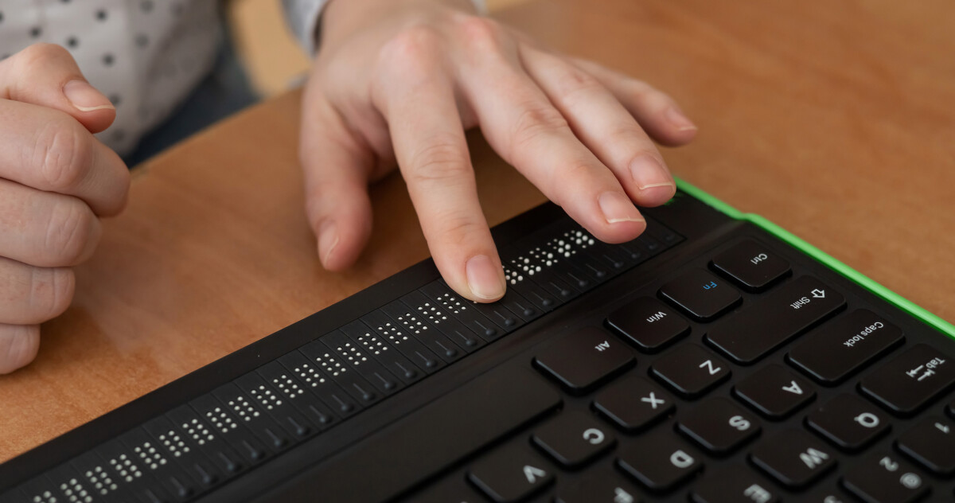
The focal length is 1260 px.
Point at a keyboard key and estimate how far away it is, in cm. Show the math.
Position in the image: (775, 319)
Opposite edges: (717, 348), (834, 290)
Size in the image = √((834 - 717)² + (348 - 290)²) = 131 px
Actual size ≈ 3.5 cm
Distance = focal length · actual size / size in the image = 1260 · 3.5 / 131 = 33.7 cm
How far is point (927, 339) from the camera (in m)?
0.335
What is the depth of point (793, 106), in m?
0.478
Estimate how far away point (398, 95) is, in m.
0.419
